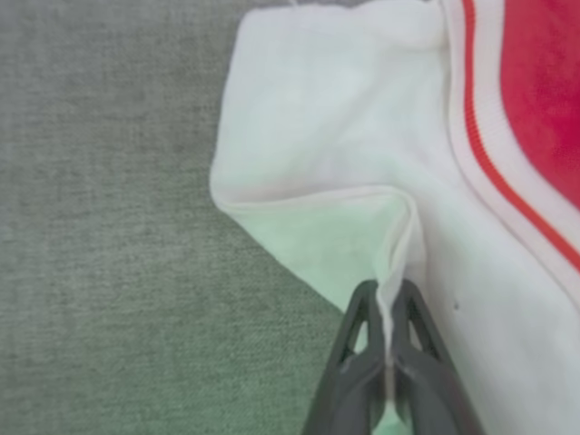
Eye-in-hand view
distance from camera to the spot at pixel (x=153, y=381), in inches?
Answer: 5.0in
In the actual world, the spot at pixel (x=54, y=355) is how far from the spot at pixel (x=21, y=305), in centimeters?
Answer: 1.5cm
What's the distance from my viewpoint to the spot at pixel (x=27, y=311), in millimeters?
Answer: 127mm
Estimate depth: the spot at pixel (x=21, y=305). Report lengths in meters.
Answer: 0.127m
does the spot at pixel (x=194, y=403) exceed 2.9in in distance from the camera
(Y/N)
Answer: Y
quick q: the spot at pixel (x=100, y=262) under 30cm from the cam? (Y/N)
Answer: Y
